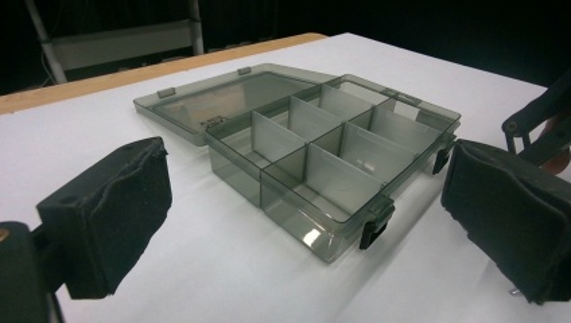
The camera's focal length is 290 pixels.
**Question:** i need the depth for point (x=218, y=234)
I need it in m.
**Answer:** Approx. 0.20 m

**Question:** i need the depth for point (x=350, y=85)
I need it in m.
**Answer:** Approx. 0.33 m

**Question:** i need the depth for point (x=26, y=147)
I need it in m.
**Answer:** Approx. 0.26 m

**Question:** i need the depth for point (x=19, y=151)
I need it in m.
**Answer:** Approx. 0.25 m

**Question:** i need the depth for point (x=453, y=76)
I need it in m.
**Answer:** Approx. 0.49 m

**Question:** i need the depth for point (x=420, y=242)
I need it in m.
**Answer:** Approx. 0.21 m

